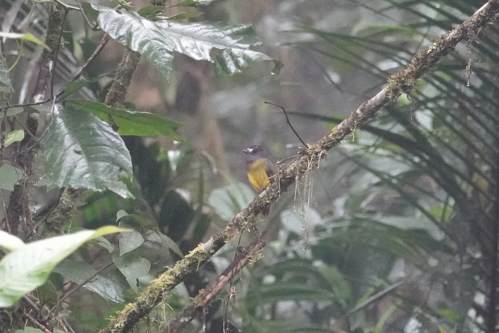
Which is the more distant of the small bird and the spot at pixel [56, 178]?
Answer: small bird
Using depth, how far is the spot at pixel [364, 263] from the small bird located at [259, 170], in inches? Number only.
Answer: 10.7
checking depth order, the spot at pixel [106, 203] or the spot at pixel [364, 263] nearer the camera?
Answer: spot at pixel [106, 203]
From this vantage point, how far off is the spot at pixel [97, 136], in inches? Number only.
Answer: 27.8
